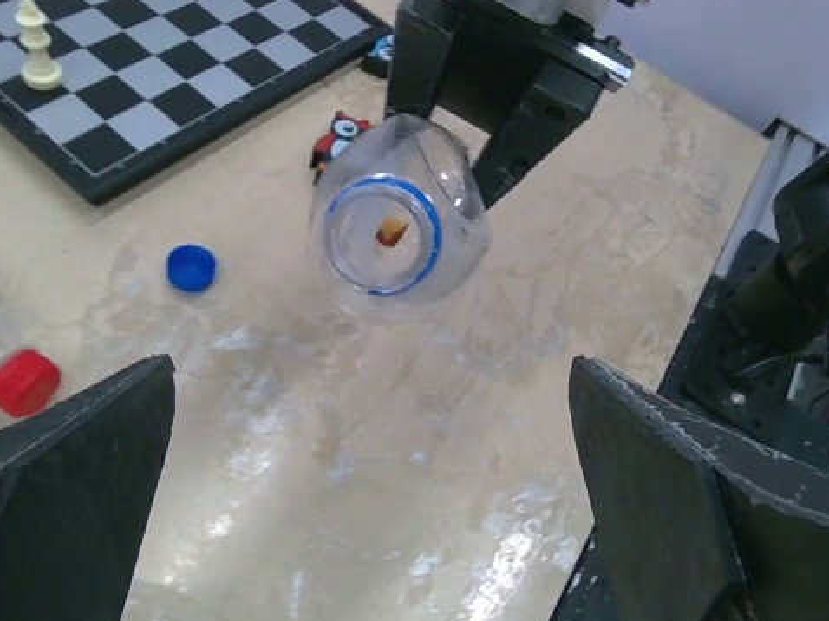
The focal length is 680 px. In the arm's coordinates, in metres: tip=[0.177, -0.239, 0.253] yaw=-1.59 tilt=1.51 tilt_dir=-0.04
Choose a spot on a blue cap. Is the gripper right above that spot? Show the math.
Blue cap: at (193, 266)
Where the gripper would land: (266, 606)
Gap right in the image ≈ -0.070 m
Gap up in the image ≈ 0.194 m
Image right, in the arm's axes = (cos(yaw), sin(yaw)) = (cos(-1.59), sin(-1.59)) = (-0.019, -1.000)
Image up, in the arm's axes = (-sin(yaw), cos(yaw)) = (1.000, -0.019)
Move = gap right × image right + gap up × image up = -0.070 × (-0.019, -1.000) + 0.194 × (1.000, -0.019) = (0.195, 0.066) m
Goal = tip + move = (0.177, -0.239) + (0.195, 0.066) = (0.372, -0.173) m
Distance to move = √(0.195² + 0.066²) = 0.206 m
Lined up (within 0.02 m)? 0.206 ≥ 0.02, so no
